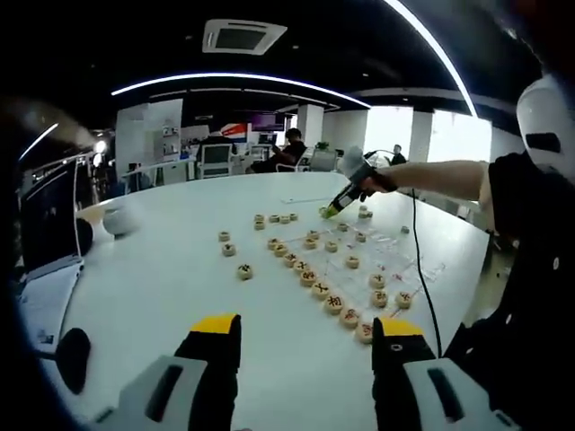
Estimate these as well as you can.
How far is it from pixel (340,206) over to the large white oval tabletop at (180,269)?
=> 38.7 cm
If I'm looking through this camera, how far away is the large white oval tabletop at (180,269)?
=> 27.3 cm
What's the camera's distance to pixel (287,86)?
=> 395.7 cm
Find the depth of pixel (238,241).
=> 37.5 cm
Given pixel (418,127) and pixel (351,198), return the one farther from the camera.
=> Pixel (418,127)
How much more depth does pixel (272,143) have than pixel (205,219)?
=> 262.1 cm
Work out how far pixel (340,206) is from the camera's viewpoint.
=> 46.8 cm
